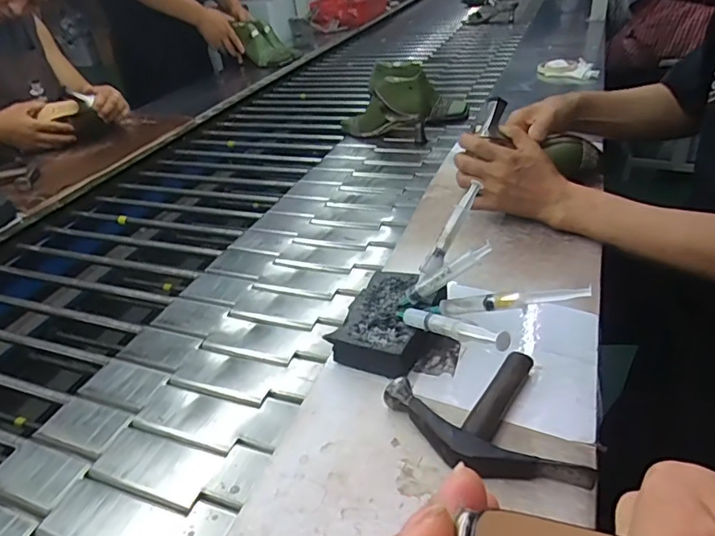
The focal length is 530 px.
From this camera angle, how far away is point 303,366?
61.2 centimetres

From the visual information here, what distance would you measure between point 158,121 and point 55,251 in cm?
57.3

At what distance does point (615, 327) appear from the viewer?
730 millimetres

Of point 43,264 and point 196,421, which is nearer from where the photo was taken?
point 196,421

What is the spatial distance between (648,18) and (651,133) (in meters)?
1.443

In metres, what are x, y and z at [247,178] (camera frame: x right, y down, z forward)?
(-0.232, -0.190, 1.118)

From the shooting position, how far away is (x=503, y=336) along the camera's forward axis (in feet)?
1.354

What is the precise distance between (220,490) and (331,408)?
0.128 m

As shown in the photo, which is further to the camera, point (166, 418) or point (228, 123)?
point (228, 123)

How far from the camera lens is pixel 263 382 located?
60.0 cm

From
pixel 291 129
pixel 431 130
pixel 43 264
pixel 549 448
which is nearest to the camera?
pixel 549 448

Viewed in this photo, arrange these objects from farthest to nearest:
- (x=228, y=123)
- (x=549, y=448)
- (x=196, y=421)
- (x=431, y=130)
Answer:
(x=228, y=123) → (x=431, y=130) → (x=196, y=421) → (x=549, y=448)

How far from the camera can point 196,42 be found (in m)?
1.852

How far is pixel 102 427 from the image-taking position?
56.7 cm

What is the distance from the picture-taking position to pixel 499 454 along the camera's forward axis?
404 mm

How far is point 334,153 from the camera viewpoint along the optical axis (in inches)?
46.06

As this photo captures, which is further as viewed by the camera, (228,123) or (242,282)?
(228,123)

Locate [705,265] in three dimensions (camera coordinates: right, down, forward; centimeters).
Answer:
(38.7, -0.3, 59.1)

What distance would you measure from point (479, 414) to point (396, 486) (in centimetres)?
8.9

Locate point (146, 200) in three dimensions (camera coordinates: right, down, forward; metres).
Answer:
(-0.420, -0.134, 1.055)

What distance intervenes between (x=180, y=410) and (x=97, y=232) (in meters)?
0.528

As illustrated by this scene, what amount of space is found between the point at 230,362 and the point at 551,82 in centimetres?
108.4

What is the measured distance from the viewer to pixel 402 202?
950mm
